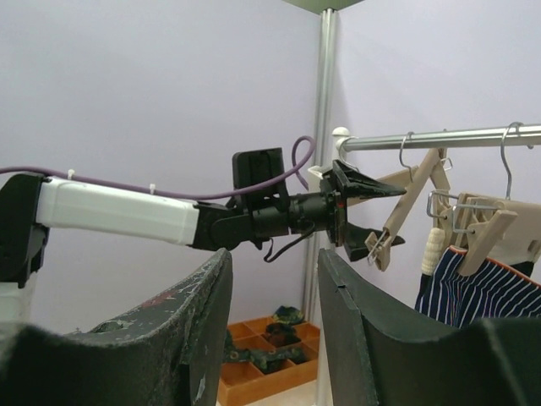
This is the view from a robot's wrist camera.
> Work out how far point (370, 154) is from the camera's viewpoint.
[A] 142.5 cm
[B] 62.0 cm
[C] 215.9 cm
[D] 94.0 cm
[D]
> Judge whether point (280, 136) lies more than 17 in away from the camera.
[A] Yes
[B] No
[A]
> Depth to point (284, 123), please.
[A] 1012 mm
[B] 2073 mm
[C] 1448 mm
[A]
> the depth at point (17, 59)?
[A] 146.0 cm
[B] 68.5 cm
[B]
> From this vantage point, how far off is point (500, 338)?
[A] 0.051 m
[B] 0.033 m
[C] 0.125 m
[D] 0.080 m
[B]
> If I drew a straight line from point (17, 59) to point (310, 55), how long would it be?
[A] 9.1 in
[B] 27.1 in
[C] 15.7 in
[B]
